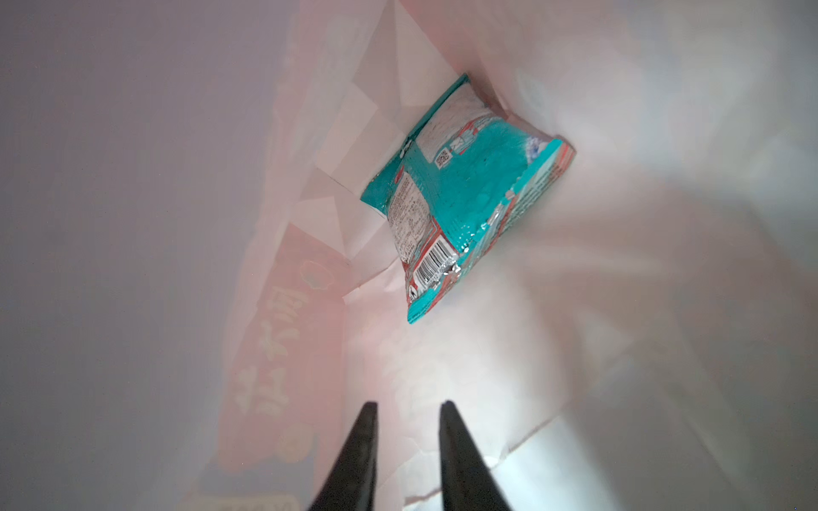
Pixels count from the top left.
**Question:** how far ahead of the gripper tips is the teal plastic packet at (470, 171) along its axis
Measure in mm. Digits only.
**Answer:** 130

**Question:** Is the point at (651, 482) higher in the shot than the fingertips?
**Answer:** no

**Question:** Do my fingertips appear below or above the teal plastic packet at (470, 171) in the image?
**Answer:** below

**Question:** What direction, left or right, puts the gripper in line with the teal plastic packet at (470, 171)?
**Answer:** right

